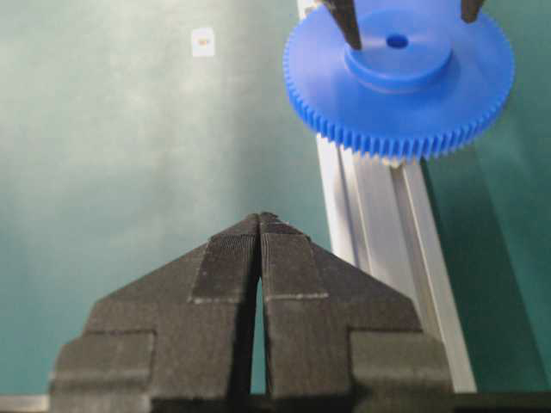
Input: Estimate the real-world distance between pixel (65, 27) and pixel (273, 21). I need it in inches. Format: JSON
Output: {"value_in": 7.0}
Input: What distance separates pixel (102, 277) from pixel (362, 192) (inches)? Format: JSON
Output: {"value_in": 6.8}
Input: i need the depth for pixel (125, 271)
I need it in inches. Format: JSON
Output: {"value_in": 14.0}
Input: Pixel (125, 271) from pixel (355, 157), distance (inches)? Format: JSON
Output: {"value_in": 6.5}
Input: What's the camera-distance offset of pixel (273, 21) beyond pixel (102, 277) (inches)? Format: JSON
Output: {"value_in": 3.7}
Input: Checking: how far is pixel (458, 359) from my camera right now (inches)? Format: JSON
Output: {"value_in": 11.7}
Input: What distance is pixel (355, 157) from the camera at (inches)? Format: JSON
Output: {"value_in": 14.3}
